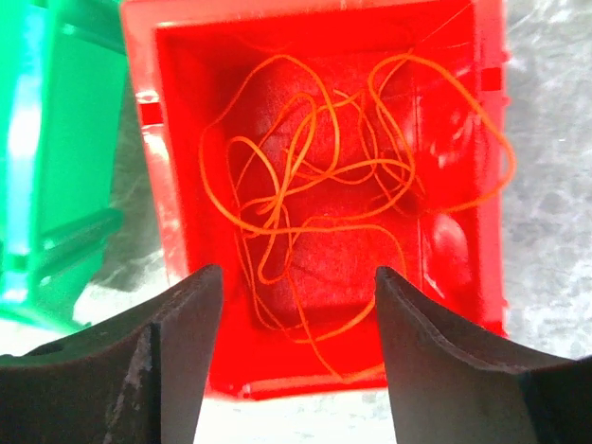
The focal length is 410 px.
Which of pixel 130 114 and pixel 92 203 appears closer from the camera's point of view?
pixel 92 203

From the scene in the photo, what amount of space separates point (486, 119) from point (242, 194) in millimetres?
123

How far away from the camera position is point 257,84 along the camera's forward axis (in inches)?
7.89

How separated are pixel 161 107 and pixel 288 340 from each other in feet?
0.427

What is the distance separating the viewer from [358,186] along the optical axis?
0.209 m

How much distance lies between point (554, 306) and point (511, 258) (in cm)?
4.0

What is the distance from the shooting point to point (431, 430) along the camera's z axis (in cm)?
7.5

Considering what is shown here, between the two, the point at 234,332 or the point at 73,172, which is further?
the point at 234,332

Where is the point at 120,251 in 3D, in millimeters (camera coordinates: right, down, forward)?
(-97, 16, 230)

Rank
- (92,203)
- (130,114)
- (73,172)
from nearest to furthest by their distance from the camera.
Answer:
(73,172) < (92,203) < (130,114)

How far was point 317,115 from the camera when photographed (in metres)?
0.203

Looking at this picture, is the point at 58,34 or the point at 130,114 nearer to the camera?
the point at 58,34

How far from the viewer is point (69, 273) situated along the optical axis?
0.180 meters

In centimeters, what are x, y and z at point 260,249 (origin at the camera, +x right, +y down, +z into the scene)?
(-1.8, 1.4, 21.8)

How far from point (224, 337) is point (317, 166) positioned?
9.3 centimetres

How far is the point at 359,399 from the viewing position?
0.246 meters

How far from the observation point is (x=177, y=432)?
10.0 cm

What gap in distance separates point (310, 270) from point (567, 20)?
0.179 meters

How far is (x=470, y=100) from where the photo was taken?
0.135 meters

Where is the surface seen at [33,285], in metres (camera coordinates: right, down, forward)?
(-0.095, 0.023, 0.152)

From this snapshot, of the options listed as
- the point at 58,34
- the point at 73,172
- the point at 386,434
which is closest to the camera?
the point at 58,34

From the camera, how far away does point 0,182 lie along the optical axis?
0.725 ft

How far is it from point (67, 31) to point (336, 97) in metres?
0.114
